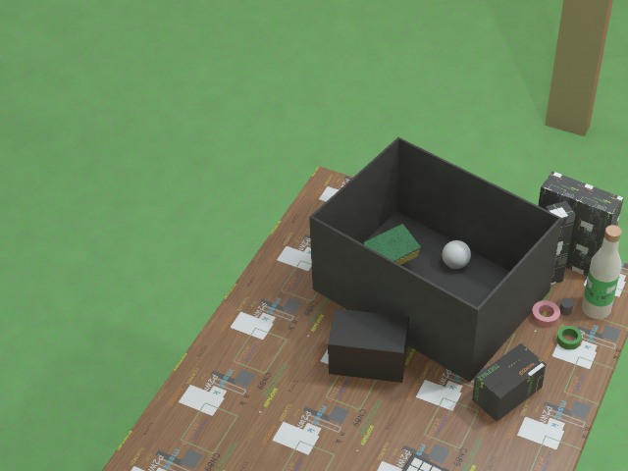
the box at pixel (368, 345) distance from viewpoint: 7ft
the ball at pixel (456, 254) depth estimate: 8ft
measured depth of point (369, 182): 8ft
